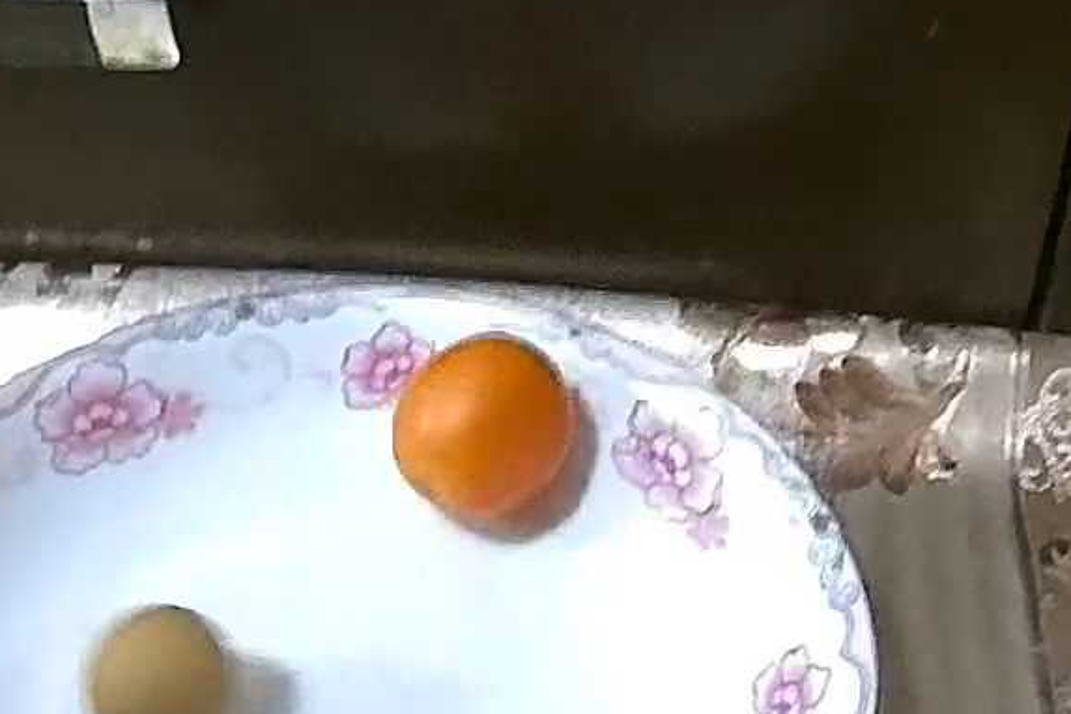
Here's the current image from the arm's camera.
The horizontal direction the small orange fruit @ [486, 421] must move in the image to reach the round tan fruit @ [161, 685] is left.
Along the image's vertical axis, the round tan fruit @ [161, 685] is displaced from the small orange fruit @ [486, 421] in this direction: down.
